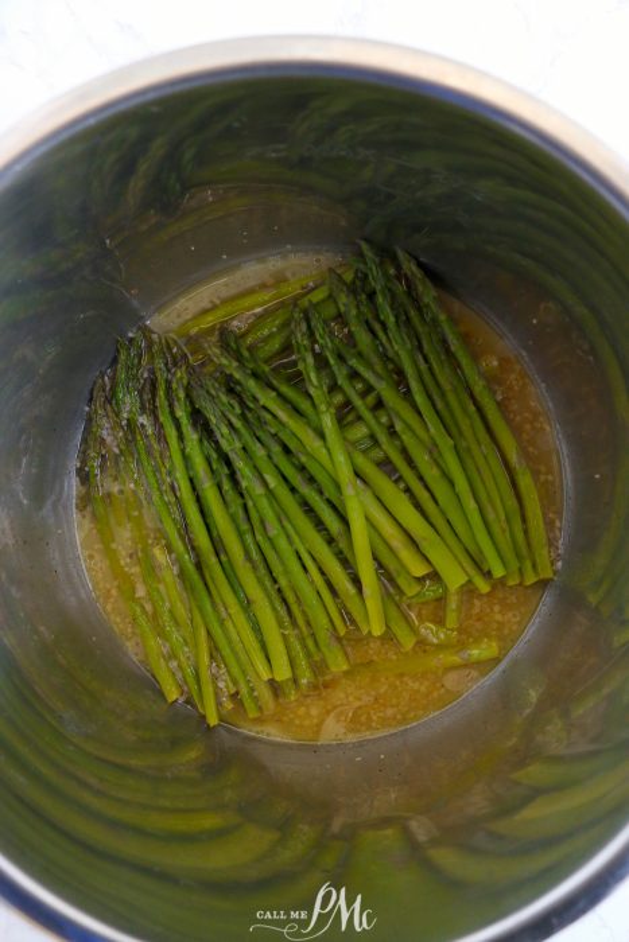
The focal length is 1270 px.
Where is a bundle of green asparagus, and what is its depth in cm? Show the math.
Position in the image: (305, 487)
Edge pixels: (119, 584), (490, 390)
Apparent size = √((490 − 119)² + (584 − 390)²) = 419 px
Physical size ≈ 17.5 cm
Distance = focal length × physical size ÷ apparent size = 1270 × 17.5 ÷ 419 = 53.0 cm
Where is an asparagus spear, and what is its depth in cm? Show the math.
Position in the image: (177, 534)
Edge pixels: (117, 373), (255, 715)
Apparent size = √((255 − 117)² + (715 − 373)²) = 369 px
Physical size ≈ 15.5 cm
Distance = focal length × physical size ÷ apparent size = 1270 × 15.5 ÷ 369 = 53.3 cm
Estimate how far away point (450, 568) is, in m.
0.520
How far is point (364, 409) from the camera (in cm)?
51.8
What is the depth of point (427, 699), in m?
0.552
